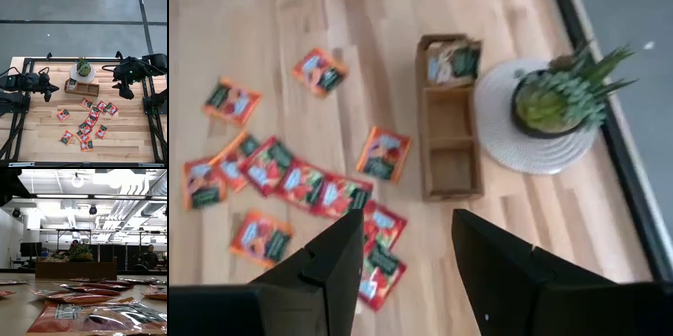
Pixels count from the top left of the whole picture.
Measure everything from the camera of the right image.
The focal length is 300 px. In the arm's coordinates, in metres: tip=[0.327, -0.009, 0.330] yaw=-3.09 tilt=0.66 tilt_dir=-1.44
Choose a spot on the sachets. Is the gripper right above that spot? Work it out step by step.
Sachets: pixel (304, 182)
Spot straight below the gripper: (404, 250)
Offset right in the picture ~ -0.148 m
Offset up in the picture ~ 0.098 m
Picture right, in the arm's axes = (cos(yaw), sin(yaw)) = (cos(-3.09), sin(-3.09)) = (-0.999, -0.052)
Picture up, in the arm's axes = (-sin(yaw), cos(yaw)) = (0.052, -0.999)
Move = offset right * picture right + offset up * picture up = -0.148 * (-0.999, -0.052) + 0.098 * (0.052, -0.999) = (0.153, -0.090) m
Goal = tip + move = (0.327, -0.009) + (0.153, -0.090) = (0.480, -0.099) m
Distance to move = sqrt(0.153**2 + (-0.090)**2) = 0.178 m
Lined up (within 0.02 m)? 0.178 >= 0.02, so no
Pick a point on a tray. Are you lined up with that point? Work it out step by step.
Tray: pixel (451, 121)
Spot straight below the gripper: (404, 250)
Offset right in the picture ~ 0.074 m
Offset up in the picture ~ 0.194 m
Picture right, in the arm's axes = (cos(yaw), sin(yaw)) = (cos(-3.09), sin(-3.09)) = (-0.999, -0.052)
Picture up, in the arm's axes = (-sin(yaw), cos(yaw)) = (0.052, -0.999)
Move = offset right * picture right + offset up * picture up = 0.074 * (-0.999, -0.052) + 0.194 * (0.052, -0.999) = (-0.064, -0.198) m
Goal = tip + move = (0.327, -0.009) + (-0.064, -0.198) = (0.263, -0.207) m
Distance to move = sqrt((-0.064)**2 + (-0.198)**2) = 0.208 m
Lined up (within 0.02 m)? 0.208 >= 0.02, so no
